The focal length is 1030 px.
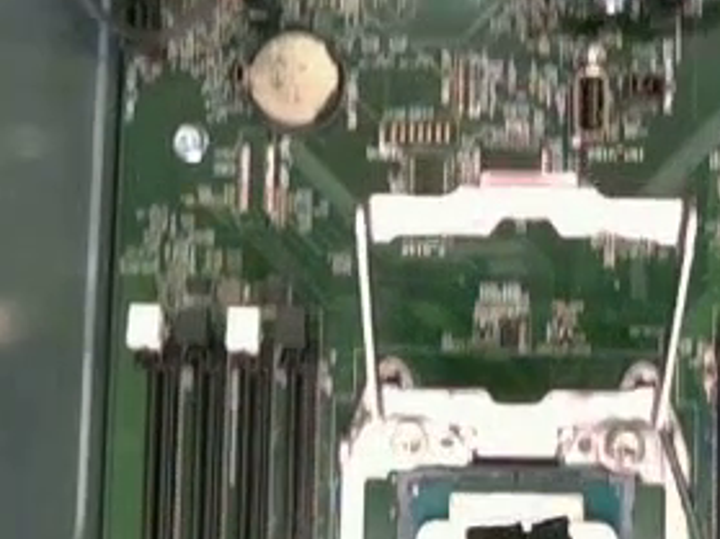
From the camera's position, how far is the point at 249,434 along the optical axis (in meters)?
0.231

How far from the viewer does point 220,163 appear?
23.4 centimetres

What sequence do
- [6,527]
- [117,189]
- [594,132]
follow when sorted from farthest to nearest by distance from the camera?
[117,189] > [594,132] > [6,527]

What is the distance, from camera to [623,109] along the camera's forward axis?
0.223 meters

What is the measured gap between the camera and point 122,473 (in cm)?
23.8

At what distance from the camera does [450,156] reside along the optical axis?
0.228 m

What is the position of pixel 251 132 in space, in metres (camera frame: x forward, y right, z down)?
(0.233, -0.024, -0.031)

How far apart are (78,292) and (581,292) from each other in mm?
109

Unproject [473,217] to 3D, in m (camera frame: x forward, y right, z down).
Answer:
(0.224, 0.025, -0.011)

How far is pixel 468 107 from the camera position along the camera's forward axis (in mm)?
227

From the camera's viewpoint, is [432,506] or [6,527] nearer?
[6,527]

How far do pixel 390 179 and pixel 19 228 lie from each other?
78 millimetres

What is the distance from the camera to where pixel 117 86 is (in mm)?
237

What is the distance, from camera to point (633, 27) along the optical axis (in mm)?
223

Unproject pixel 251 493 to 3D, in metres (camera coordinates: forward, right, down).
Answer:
(0.232, -0.023, 0.048)

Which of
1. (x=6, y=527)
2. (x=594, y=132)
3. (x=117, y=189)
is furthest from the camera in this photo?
(x=117, y=189)

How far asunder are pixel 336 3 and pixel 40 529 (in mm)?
125

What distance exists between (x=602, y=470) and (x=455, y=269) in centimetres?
5.3

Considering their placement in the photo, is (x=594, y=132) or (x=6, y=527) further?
(x=594, y=132)

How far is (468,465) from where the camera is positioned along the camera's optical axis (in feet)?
0.737

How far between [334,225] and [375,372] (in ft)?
0.115
